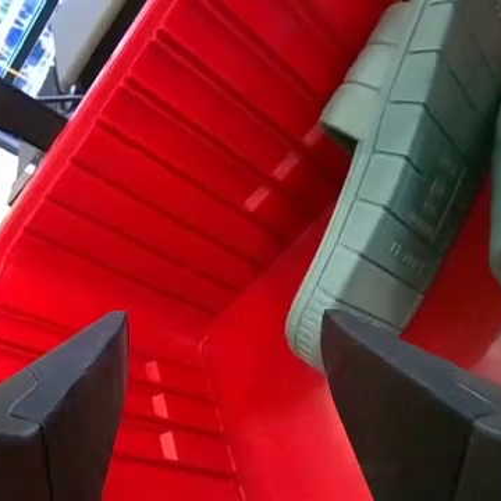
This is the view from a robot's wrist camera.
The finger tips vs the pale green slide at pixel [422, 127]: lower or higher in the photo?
Lower
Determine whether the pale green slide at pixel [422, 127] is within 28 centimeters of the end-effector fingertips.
Yes
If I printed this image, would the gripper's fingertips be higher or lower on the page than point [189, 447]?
Higher
